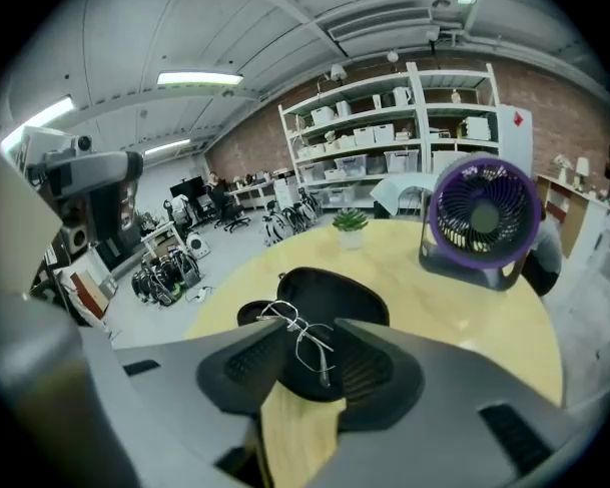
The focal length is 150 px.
Is the surface at (256, 162) nearer to the point the photo was taken from than the case lid @ (330, 291)? (yes/no) No.
Hey, which is nearer the camera, the surface at (381, 259) or the surface at (323, 131)? surface at (381, 259)
Find the distance between the surface at (274, 169) and the camera. Give it in m. Leave out the unit. 3.51
Distance of the surface at (369, 153) from the lens (m)? Leave out the unit. 2.05
Which is closer to the camera if you compare the surface at (321, 219) and the surface at (216, 169)? surface at (321, 219)
Estimate the true distance between the surface at (274, 169) and the case lid @ (330, 291). Give it in m. Leave out the unit. 3.89
Find the distance between the surface at (256, 162) and the surface at (381, 259). Give it in m. Leave out the unit. 4.31
